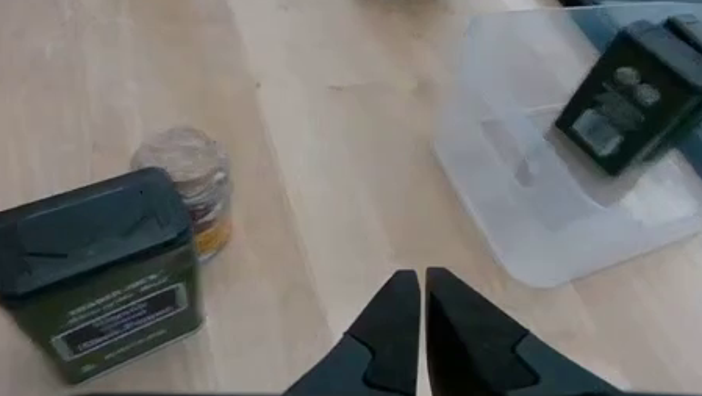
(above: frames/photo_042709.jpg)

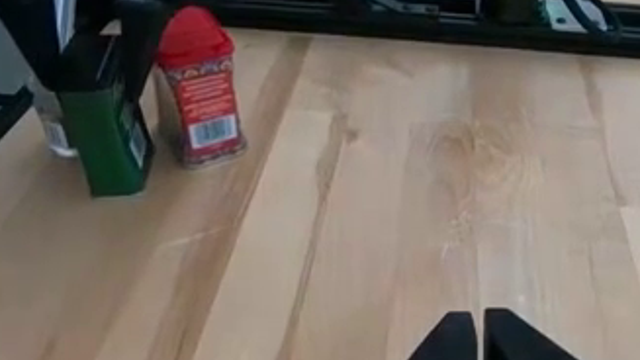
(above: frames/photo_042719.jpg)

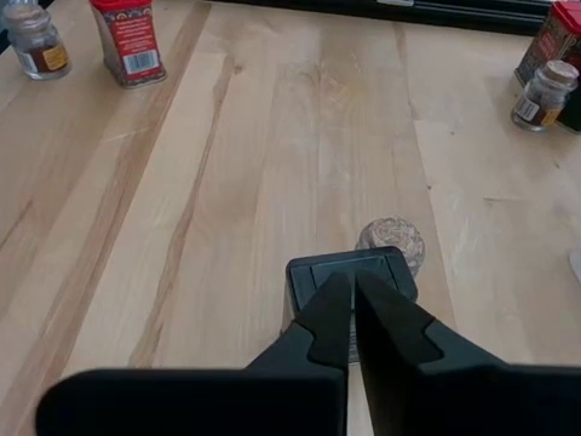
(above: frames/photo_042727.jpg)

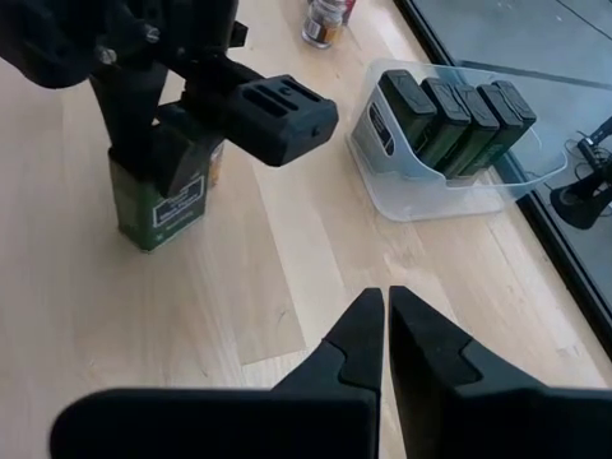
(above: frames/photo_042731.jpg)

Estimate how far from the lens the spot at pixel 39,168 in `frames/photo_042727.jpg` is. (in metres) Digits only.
0.317

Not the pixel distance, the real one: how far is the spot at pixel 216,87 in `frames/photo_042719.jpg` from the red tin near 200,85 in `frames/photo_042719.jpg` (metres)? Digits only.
0.010

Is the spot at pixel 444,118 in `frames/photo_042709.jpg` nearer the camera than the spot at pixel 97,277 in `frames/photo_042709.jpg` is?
No

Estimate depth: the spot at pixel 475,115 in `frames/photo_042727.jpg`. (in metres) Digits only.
0.397

